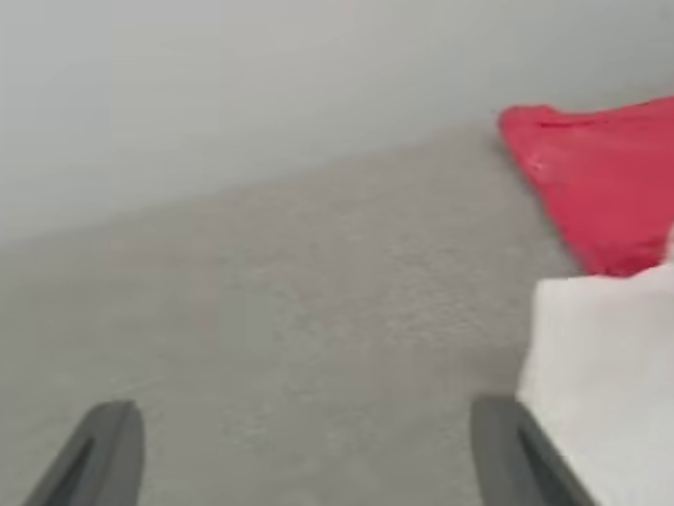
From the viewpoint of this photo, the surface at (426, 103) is 0.548 metres away.
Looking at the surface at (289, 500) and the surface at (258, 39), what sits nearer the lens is the surface at (289, 500).
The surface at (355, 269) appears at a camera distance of 0.313 metres.
